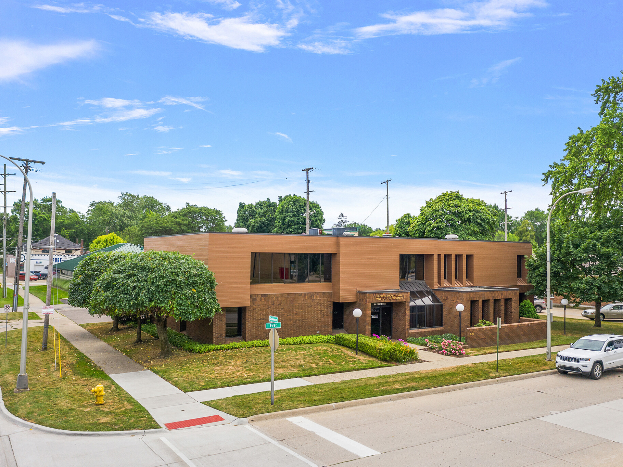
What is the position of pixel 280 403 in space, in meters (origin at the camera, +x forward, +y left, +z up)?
(15.04, 0.99, -5.52)

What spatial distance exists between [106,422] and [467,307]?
22047 millimetres

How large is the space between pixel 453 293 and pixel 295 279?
10.1 metres

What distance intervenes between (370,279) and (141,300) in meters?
14.0

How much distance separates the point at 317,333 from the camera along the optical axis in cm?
2722

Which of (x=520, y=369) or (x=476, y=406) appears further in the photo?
(x=520, y=369)

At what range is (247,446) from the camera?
11.6 metres

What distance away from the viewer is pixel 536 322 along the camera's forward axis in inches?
1151

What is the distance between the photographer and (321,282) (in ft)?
91.7

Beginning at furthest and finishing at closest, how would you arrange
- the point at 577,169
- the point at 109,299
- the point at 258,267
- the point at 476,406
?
the point at 577,169
the point at 258,267
the point at 109,299
the point at 476,406

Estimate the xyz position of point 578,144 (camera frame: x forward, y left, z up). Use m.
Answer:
(31.92, -18.76, 6.23)

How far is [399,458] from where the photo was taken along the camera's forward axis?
426 inches

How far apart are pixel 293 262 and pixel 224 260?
4477 millimetres

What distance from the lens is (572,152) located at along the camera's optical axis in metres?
32.2

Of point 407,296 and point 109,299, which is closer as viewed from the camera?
point 109,299

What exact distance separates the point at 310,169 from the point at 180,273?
98.1 feet

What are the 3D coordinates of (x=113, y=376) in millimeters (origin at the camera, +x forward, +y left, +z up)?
(18872, 7975, -5786)

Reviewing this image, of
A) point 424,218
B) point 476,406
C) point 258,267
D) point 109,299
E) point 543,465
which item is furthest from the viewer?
point 424,218

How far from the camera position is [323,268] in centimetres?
2813

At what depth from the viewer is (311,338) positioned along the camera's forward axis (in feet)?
84.7

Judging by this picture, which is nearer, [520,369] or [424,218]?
[520,369]

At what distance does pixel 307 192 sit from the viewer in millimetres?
48378

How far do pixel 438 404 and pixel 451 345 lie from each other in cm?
936
